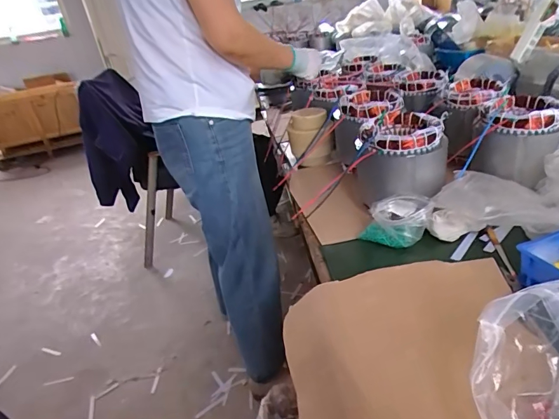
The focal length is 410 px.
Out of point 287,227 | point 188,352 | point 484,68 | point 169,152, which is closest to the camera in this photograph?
point 169,152

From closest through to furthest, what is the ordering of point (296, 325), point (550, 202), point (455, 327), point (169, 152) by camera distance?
point (455, 327), point (296, 325), point (550, 202), point (169, 152)

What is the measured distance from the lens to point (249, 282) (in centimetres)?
115.9

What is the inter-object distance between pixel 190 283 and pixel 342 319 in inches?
63.30

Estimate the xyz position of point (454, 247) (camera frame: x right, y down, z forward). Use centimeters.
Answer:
(28.1, 6.1, 64.5)

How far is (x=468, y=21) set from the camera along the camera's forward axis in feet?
6.47

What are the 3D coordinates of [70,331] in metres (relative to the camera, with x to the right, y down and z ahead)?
(-0.946, 0.554, 1.959)

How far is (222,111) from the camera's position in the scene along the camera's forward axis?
38.85 inches

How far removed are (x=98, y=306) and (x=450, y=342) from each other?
6.356 feet

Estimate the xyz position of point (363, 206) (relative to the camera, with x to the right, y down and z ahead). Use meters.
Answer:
(0.164, -0.006, 0.800)

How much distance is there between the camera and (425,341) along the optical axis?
0.54 m

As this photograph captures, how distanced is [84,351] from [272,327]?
3.612ft

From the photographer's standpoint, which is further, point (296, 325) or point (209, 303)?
point (209, 303)

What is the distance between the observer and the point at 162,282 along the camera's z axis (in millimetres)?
2203

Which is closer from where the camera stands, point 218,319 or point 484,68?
point 484,68

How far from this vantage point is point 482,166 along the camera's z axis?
75.6 cm

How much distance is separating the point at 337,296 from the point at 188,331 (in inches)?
53.49

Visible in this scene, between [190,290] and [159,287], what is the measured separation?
0.734 feet

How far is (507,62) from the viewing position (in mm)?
1231

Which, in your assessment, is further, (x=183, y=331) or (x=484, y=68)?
(x=183, y=331)

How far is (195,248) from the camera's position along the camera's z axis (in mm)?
2408

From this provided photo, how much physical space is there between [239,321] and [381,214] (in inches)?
27.01

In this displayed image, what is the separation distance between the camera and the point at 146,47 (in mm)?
903
